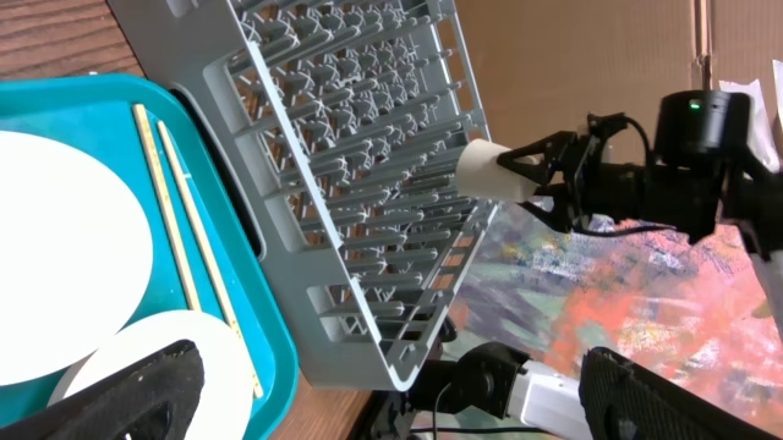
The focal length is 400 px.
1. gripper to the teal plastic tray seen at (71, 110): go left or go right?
It's left for the teal plastic tray seen at (71, 110).
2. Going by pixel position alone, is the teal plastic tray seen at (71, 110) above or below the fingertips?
In the image, the teal plastic tray seen at (71, 110) is above the fingertips.
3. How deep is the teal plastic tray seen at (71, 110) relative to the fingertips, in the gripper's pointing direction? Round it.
0.19 metres more.
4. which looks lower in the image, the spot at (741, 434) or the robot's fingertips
In the image, the spot at (741, 434) appears lower than the robot's fingertips.
